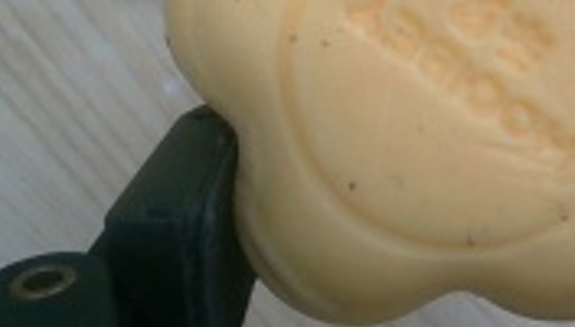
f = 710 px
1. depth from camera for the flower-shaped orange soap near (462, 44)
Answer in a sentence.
The depth at the flower-shaped orange soap near (462, 44) is 6.5 cm.
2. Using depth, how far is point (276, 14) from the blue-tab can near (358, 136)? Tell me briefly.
I don't see a blue-tab can.
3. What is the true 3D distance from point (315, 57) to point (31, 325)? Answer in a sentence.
Taking depth into account, point (315, 57) and point (31, 325) are 3.4 cm apart.
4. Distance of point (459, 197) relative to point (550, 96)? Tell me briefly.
Going straight from point (550, 96) to point (459, 197) covers 1.3 cm.
